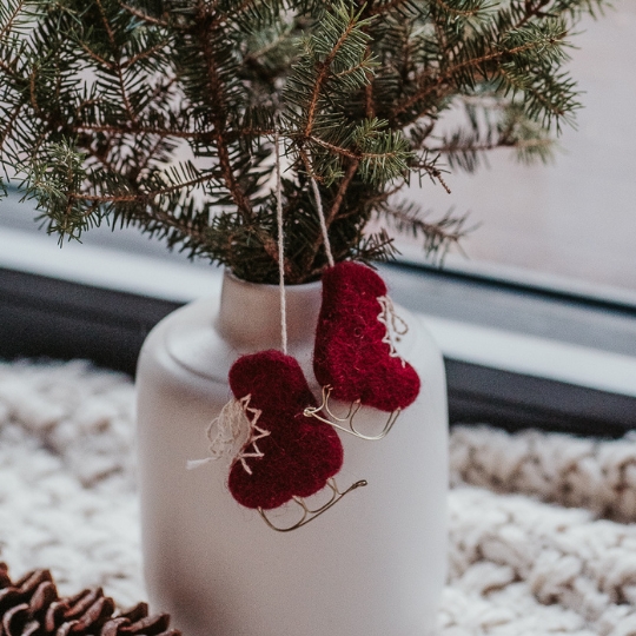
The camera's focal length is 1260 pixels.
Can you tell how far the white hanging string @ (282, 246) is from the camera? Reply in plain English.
Roughly 489 millimetres from the viewpoint.
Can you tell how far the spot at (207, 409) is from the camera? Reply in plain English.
Roughly 512 millimetres from the viewpoint.
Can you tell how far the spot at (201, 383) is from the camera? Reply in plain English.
Roughly 518 millimetres from the viewpoint.
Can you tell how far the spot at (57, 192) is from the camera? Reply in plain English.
Roughly 450 millimetres from the viewpoint.
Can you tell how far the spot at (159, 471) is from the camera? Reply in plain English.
Roughly 535 millimetres from the viewpoint.
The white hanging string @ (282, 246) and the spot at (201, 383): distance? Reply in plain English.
Around 70 millimetres, point to point.
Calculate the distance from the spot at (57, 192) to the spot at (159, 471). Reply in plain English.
Close to 141 millimetres.
